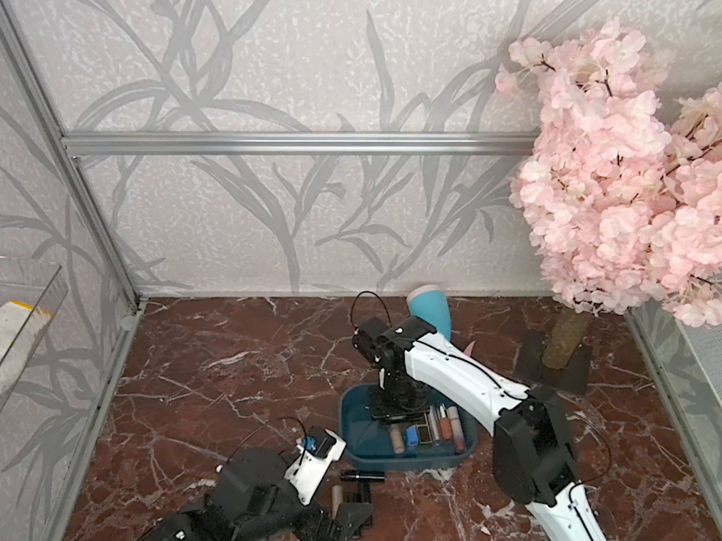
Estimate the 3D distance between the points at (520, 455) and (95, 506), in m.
0.731
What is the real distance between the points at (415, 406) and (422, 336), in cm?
19.1
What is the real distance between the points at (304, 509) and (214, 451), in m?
0.381
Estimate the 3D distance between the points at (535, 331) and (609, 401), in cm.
21.5
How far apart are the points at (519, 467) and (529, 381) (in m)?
0.507
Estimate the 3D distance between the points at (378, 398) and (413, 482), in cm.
16.7
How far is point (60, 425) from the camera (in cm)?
99.8
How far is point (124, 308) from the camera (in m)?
1.263
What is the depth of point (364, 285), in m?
1.252
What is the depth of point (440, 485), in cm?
93.7
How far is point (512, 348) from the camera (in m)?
1.139
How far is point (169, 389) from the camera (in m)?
1.074
